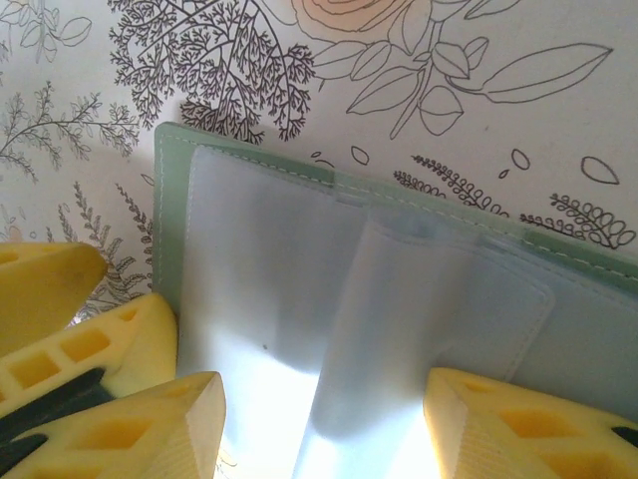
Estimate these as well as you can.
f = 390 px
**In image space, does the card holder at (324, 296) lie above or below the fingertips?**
above

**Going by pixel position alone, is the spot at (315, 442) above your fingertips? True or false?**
false

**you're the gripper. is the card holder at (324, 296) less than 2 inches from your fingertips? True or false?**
true

